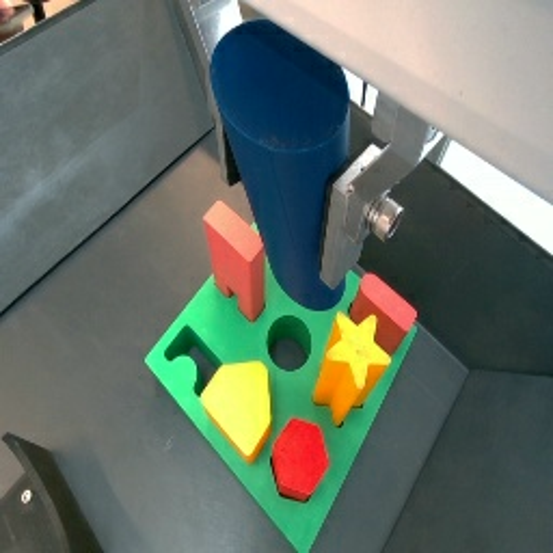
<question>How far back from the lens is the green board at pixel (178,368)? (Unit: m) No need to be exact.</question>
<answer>0.38 m from the camera.</answer>
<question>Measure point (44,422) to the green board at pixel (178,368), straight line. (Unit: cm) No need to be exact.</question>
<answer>I'd say 18 cm.</answer>
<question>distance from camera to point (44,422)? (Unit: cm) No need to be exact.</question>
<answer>That's 40 cm.</answer>
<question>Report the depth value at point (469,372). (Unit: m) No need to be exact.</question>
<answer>Around 0.43 m.</answer>
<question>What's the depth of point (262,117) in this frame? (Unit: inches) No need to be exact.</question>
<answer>Around 4 in.</answer>
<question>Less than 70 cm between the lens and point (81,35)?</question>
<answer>Yes</answer>
